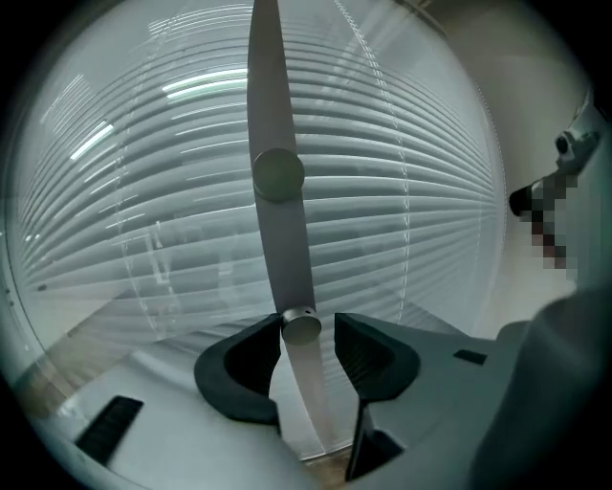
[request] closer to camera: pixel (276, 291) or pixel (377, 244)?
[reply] Pixel (276, 291), I think.
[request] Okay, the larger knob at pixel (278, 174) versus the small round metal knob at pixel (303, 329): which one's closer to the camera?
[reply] The larger knob, by the look of it.
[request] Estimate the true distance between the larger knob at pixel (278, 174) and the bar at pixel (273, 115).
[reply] Straight line: 7.5cm.
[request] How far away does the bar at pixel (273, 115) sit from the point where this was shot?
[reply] The depth is 9.6cm.
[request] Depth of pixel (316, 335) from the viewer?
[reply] Its depth is about 9.8cm.
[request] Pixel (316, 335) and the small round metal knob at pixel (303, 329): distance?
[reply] Best guess: 1.2cm.
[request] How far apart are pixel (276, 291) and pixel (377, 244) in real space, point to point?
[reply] Approximately 13.4cm.
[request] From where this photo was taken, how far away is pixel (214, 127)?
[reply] The camera is 9.6cm from pixel (214, 127).
